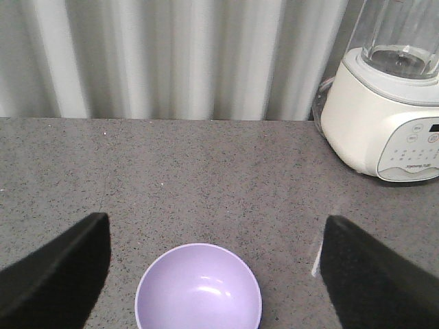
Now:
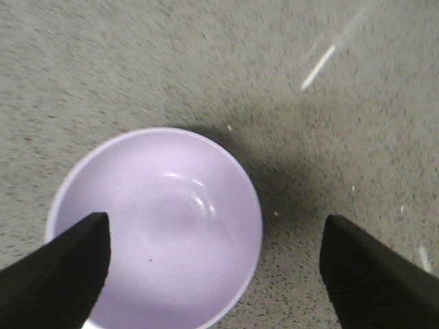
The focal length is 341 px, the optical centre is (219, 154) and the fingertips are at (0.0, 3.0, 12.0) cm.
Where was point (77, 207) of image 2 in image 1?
[145, 305]
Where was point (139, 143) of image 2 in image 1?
[181, 255]
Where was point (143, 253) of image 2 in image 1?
out of view
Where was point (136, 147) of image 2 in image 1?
[179, 258]
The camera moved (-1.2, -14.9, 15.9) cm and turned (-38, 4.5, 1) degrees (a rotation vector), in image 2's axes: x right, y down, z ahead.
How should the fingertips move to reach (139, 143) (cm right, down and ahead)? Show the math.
In image 1: (181, 255)
Lens distortion: small
Without the rotation = (181, 255) rotated by (38, -4.5, -1) degrees = (151, 20)
Disparity in y = 20 − 143 = -123 px
Pixels from centre = 20 − 154 = -134 px
Depth = (focal length × move down − pixels from centre × move ahead) ÷ disparity = (341 × (-14.9) − (-134) × 15.9) ÷ (-123) = (-5080.9 − (-2130.6)) ÷ (-123) = -2950.3 ÷ (-123) = 24.0 cm
Right of the camera = (x − centre x) × depth ÷ focal length = (139 − 219) × 24.0 ÷ 341 = -5.6 cm
Down from the camera = (y − centre y) × depth ÷ focal length = (143 − 154) × 24.0 ÷ 341 = -0.8 cm
Offset = (right, down, depth) − fingertips = (-5.6, -0.8, 24.0) − (0.0, 3.0, 12.0) = (-5.6, -3.8, 12.0) cm
Between the fingers? no
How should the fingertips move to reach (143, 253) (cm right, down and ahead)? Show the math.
In image 1: out of view, so can't triangulate
Depth by eye ≈ 25.2 cm
Right of the camera = (x − centre x) × depth ÷ focal length = (143 − 219) × 25.2 ÷ 341 = -5.6 cm
Down from the camera = (y − centre y) × depth ÷ focal length = (253 − 154) × 25.2 ÷ 341 = 7.3 cm
Offset = (right, down, depth) − fingertips = (-5.6, 7.3, 25.2) − (0.0, 3.0, 12.0) = (-5.6, 4.3, 13.2) cm
Between the fingers? no
